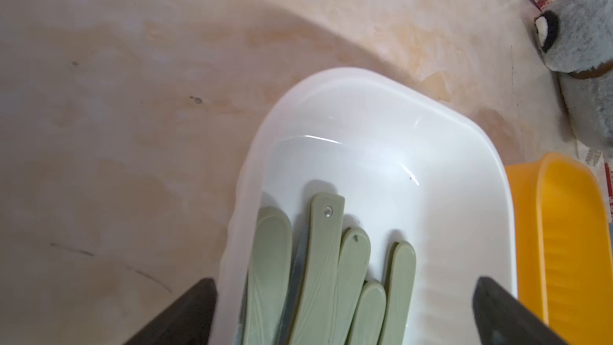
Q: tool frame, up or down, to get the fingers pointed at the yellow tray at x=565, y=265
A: Down.
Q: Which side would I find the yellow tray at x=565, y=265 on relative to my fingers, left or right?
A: Right.
